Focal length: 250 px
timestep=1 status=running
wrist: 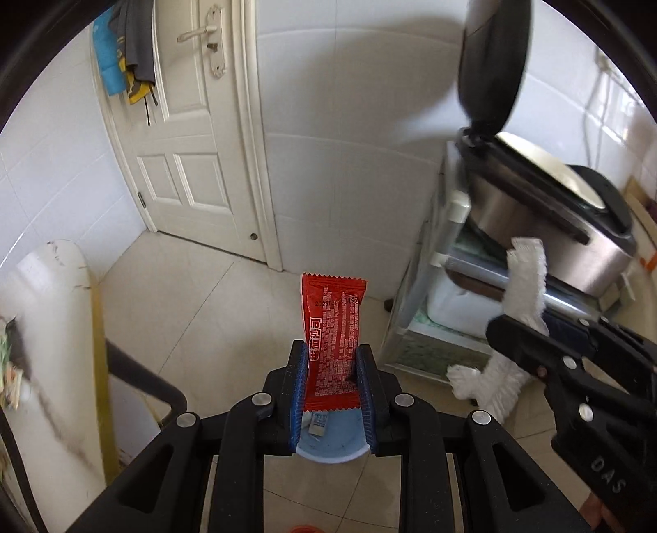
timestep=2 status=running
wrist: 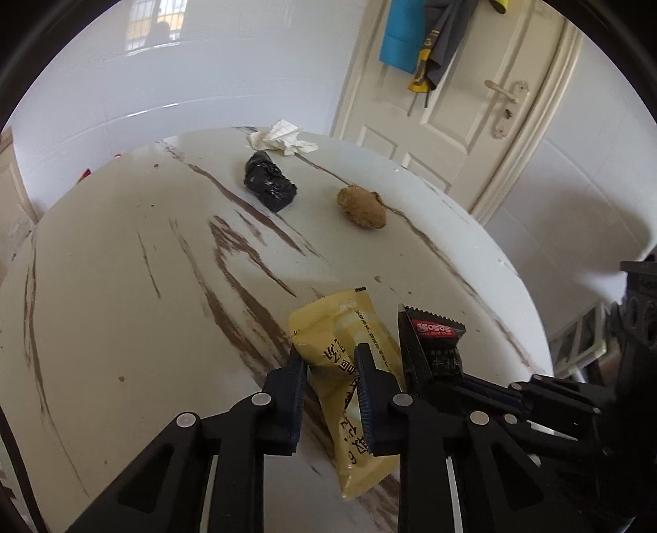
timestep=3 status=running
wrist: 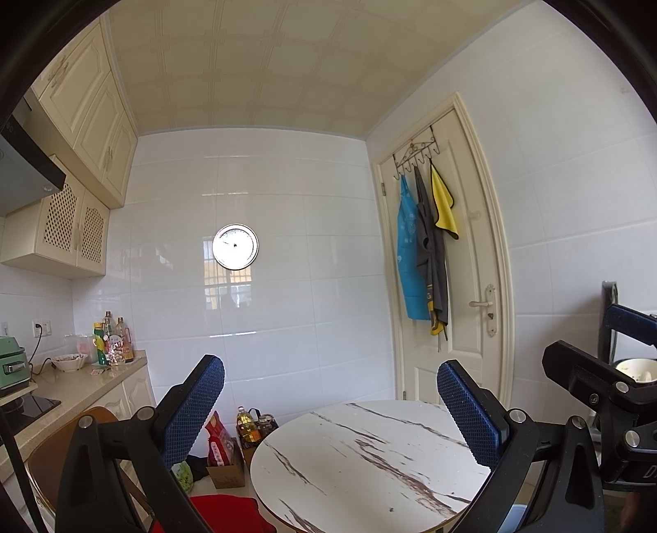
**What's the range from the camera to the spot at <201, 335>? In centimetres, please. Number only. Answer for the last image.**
140.3

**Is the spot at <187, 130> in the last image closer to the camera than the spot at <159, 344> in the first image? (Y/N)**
N

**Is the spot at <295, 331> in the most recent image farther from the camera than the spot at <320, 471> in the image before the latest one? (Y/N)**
Y

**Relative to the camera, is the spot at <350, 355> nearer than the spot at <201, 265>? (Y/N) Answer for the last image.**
N

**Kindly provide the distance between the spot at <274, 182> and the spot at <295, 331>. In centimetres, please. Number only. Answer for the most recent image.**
102.3

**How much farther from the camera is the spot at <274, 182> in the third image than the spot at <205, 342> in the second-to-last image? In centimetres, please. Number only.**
151.6

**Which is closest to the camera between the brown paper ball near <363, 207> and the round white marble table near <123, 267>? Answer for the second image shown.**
round white marble table

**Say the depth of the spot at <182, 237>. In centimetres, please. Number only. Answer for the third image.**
142.5

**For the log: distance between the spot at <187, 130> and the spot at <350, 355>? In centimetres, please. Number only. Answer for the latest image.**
205.4

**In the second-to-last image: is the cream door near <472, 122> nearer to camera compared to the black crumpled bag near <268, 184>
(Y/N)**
N

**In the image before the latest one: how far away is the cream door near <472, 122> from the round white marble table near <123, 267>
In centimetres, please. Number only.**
106.1

